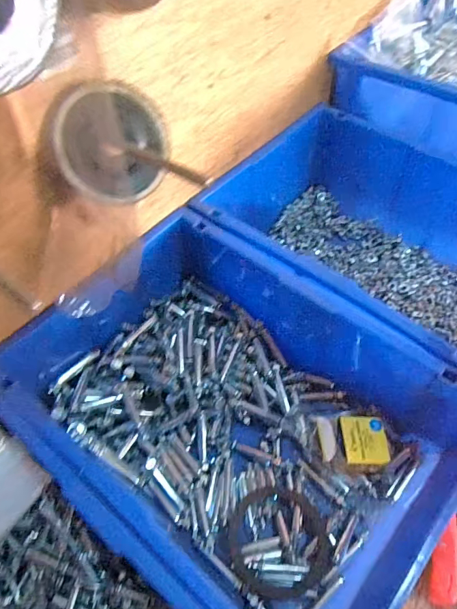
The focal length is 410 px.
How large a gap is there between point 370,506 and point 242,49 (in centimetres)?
52.8

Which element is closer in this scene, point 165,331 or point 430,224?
point 165,331

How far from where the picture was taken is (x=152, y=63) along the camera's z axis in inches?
15.92

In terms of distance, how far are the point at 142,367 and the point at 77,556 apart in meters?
0.215

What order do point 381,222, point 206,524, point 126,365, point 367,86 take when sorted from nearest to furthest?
point 206,524 < point 126,365 < point 367,86 < point 381,222

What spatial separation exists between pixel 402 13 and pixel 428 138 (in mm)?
214

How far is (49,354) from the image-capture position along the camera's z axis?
0.433 meters

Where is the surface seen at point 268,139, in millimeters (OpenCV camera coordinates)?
(57, -227, 595)

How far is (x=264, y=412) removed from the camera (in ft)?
1.638

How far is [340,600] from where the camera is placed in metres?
0.381

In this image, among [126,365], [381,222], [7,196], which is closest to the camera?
[7,196]

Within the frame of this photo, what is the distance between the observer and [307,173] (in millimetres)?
710

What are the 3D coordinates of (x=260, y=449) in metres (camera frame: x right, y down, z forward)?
(0.040, 0.180, 0.489)

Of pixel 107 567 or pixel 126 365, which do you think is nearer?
pixel 107 567

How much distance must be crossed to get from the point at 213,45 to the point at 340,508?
51.2 centimetres

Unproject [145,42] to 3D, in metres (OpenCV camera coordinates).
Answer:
(-0.073, -0.230, 0.388)

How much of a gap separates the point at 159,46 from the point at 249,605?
21.25 inches

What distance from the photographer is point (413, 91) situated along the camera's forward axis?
568 millimetres

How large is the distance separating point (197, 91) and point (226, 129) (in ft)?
0.233

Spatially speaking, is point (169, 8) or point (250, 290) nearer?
point (169, 8)

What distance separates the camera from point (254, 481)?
1.523 ft

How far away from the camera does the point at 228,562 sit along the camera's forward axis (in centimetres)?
41.3

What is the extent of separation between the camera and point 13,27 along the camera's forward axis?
0.721 feet
